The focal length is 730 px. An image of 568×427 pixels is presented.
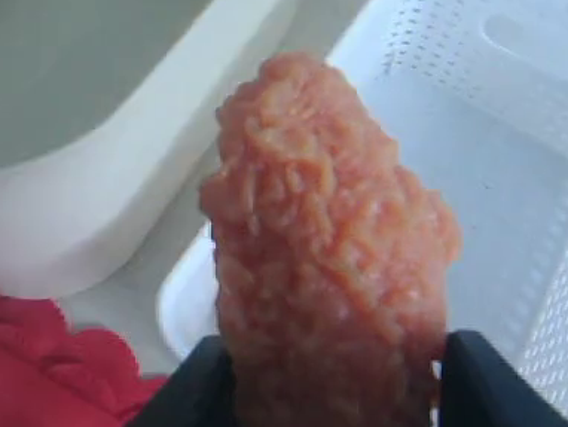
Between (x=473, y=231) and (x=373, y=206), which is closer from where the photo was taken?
(x=373, y=206)

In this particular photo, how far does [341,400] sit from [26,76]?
0.31 m

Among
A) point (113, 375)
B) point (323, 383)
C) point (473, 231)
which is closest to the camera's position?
point (323, 383)

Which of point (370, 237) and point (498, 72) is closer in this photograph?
point (370, 237)

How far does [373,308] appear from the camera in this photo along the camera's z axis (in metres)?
0.11

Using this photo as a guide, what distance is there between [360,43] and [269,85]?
193mm

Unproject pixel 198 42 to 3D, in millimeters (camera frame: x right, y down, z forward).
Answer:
(-27, -55, 236)

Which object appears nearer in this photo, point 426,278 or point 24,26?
point 426,278

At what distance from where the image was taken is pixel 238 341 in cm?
11.1

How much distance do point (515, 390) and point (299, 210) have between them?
40 millimetres

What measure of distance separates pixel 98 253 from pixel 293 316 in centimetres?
19.7

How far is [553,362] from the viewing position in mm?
292

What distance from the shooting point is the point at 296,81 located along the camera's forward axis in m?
0.12

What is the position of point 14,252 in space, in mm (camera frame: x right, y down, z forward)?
(-89, 13, 252)

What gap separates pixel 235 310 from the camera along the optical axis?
0.11 meters

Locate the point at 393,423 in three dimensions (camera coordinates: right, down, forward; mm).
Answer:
(16, 30, 107)

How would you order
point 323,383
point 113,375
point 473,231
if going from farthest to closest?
point 473,231 > point 113,375 > point 323,383

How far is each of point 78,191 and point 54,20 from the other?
188mm

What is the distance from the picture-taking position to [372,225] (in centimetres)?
11.2

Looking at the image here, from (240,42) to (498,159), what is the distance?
154 millimetres

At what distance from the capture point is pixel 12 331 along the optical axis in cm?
31.4

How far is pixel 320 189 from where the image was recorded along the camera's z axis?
4.44 inches

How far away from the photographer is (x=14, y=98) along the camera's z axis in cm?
36.2
